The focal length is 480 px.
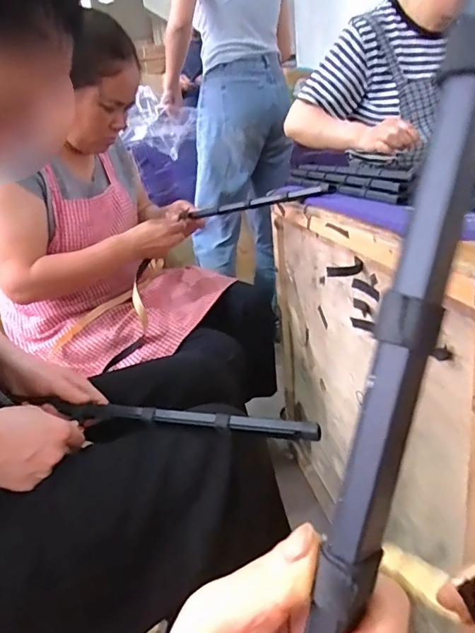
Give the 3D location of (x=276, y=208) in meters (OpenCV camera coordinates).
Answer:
(0.081, -0.229, 1.024)

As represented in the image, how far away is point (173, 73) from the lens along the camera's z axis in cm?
153.9

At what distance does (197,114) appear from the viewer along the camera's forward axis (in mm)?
1624

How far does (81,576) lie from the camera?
1.380 ft

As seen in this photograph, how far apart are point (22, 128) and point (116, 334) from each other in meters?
0.60

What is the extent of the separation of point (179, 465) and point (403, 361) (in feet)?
1.22

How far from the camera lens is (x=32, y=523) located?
44.3cm

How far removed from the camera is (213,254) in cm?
168.2

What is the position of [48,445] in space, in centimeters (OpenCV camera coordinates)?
(-18.3, 12.5, 46.8)

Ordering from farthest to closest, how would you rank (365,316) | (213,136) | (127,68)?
(213,136) > (127,68) > (365,316)

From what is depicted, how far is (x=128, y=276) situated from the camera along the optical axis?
1019 millimetres

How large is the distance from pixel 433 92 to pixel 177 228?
2.323 ft

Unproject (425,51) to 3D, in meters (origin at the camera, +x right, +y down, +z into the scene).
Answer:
(0.449, -0.631, 1.155)

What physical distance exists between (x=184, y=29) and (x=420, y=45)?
682 millimetres

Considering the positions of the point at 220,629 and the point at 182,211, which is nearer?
the point at 220,629

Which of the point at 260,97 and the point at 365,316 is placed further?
the point at 260,97

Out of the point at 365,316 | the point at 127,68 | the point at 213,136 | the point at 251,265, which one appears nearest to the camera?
the point at 365,316

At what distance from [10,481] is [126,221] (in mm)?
766

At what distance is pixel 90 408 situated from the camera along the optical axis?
56.6cm

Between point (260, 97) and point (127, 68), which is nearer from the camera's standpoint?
point (127, 68)

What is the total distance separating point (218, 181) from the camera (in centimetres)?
158.6

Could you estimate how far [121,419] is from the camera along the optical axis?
0.54 metres
